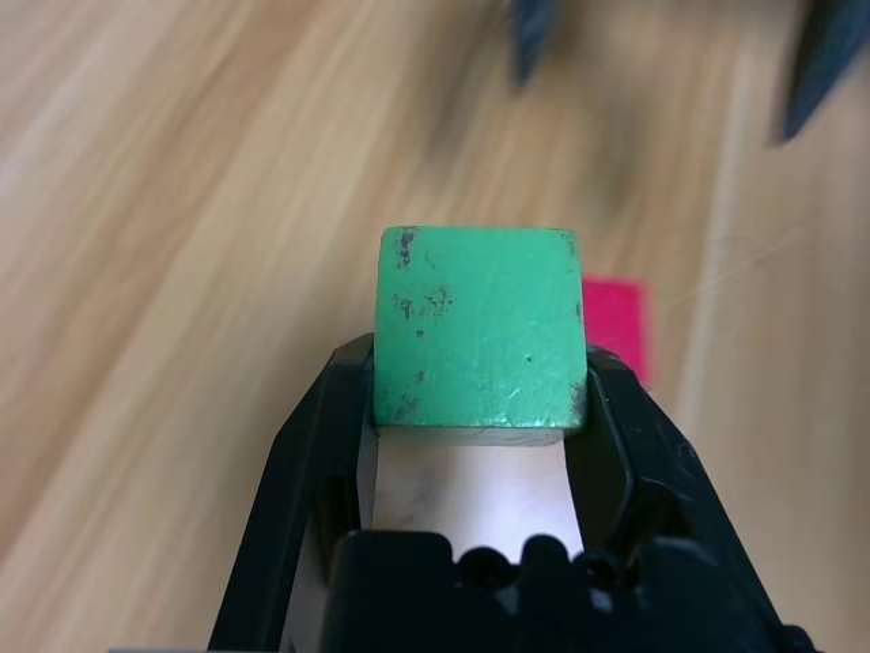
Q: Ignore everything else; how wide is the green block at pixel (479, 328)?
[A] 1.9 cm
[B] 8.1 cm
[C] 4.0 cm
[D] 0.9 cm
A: [C]
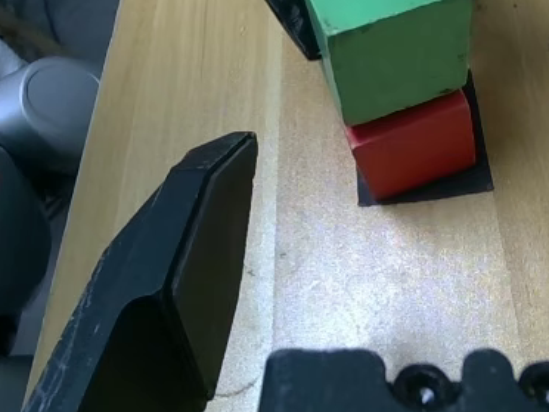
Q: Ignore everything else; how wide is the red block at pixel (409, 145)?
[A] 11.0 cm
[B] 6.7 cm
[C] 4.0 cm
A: [C]
